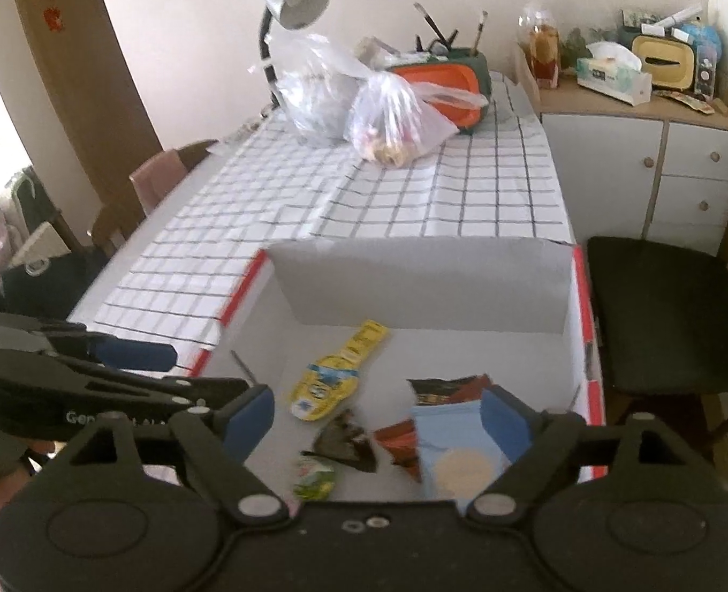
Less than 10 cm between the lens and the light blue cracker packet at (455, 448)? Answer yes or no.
no
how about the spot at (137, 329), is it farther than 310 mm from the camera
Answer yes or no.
yes
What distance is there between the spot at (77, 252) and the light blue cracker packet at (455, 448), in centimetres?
103.6 cm
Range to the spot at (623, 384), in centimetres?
58.4 cm
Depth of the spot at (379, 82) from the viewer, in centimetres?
57.1 cm
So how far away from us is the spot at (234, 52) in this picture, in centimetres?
100.8 cm
